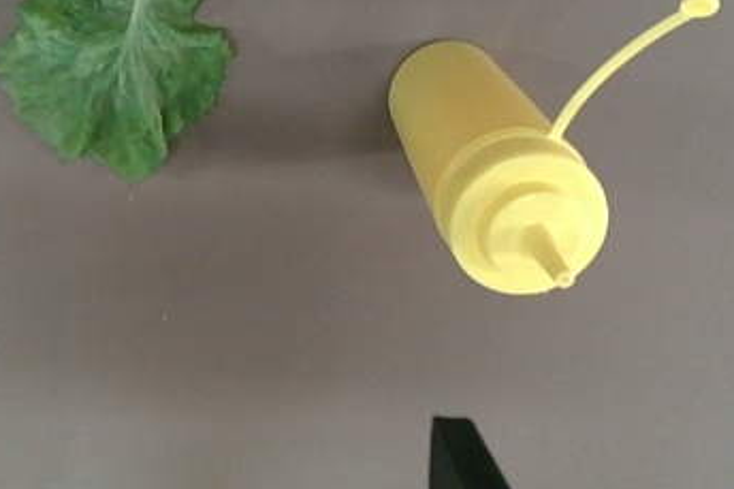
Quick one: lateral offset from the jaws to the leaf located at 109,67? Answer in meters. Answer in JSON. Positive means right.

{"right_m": -0.063}

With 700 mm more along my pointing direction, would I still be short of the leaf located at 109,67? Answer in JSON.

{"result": false}

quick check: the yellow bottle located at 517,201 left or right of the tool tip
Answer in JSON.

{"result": "right"}

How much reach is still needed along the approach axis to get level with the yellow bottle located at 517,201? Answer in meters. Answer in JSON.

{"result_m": 0.146}

